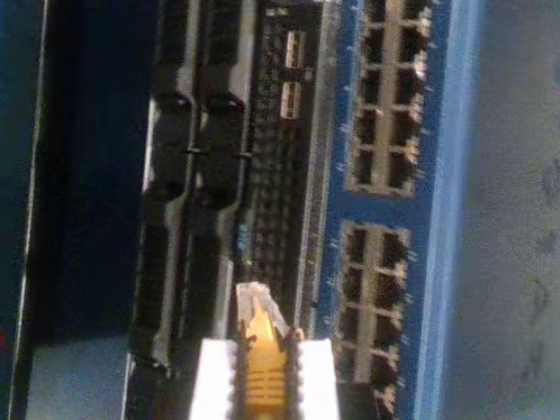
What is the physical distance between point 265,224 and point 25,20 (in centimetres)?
20.7

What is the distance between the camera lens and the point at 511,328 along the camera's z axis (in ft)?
0.96

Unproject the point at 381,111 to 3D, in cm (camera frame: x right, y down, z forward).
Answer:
(3.4, -3.3, 23.2)

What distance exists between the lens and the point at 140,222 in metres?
0.28

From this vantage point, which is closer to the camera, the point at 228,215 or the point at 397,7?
the point at 397,7

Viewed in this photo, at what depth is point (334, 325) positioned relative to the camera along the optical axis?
24.4cm

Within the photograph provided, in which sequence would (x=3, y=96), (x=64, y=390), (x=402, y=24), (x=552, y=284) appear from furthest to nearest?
(x=64, y=390) → (x=3, y=96) → (x=552, y=284) → (x=402, y=24)

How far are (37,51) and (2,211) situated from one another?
0.296 feet

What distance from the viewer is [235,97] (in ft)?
0.83

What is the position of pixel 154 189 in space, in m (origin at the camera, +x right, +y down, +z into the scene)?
(-0.052, -0.009, 0.281)

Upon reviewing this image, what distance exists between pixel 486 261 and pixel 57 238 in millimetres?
242

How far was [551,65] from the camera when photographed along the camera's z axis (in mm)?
295

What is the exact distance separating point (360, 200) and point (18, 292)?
8.93 inches

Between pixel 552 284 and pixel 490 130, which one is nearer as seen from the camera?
pixel 490 130

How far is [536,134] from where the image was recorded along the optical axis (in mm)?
291

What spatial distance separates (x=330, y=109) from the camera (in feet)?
0.79

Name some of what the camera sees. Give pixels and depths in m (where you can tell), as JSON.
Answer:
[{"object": "yellow cable", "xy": [262, 373]}, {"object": "blue network switch", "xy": [382, 166], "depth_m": 0.233}]

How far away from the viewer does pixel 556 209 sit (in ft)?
1.06
